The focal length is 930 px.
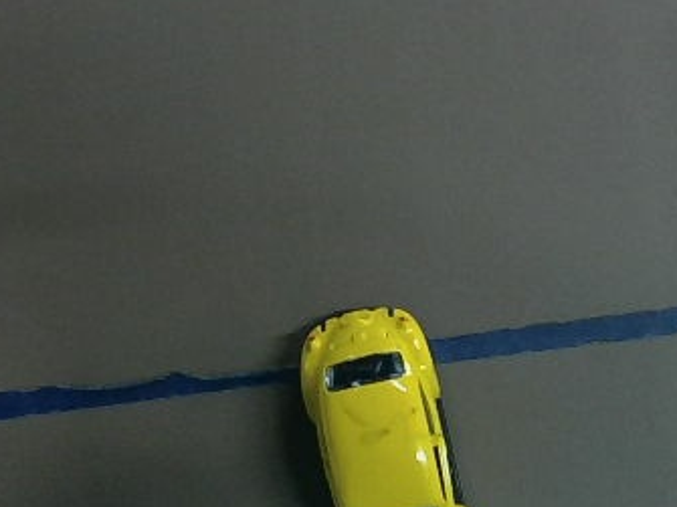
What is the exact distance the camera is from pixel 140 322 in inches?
13.63

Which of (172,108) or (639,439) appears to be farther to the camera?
(172,108)

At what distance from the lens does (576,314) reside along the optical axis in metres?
0.33

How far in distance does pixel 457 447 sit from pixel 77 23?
21.0 centimetres

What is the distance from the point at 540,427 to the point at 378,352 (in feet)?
0.23

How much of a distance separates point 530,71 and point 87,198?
0.554 feet

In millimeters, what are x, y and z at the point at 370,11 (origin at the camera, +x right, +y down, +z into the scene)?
(12, -89, 349)

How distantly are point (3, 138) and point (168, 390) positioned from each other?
0.367 feet

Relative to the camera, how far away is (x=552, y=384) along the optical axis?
332 millimetres

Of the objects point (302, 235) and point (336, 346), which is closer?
point (336, 346)

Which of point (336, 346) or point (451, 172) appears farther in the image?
point (451, 172)

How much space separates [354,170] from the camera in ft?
1.13

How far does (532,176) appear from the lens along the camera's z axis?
33.9cm

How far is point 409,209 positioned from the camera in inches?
13.45

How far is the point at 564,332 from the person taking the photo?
1.093ft

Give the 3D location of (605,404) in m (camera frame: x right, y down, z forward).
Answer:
(0.096, 0.055, 0.330)

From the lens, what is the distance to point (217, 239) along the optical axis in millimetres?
346

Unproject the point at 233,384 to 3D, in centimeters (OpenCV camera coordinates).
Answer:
(-3.8, 4.8, 34.1)

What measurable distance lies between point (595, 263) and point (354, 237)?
8.8 cm

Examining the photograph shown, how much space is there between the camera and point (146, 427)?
34.3 cm

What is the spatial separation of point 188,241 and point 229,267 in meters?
0.02
